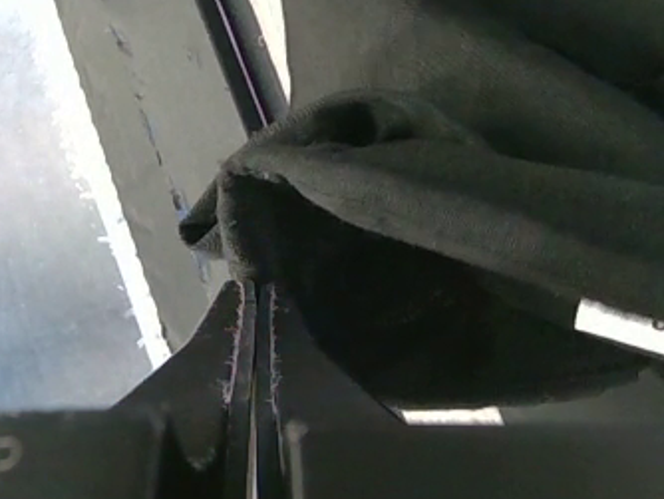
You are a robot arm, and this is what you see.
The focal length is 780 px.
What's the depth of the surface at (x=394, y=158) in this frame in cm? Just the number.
14.2
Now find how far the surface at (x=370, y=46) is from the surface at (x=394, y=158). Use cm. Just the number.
8.0
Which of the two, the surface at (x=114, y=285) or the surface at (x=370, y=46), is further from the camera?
surface at (x=114, y=285)
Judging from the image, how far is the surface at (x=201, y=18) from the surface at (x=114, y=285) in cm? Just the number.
16.1
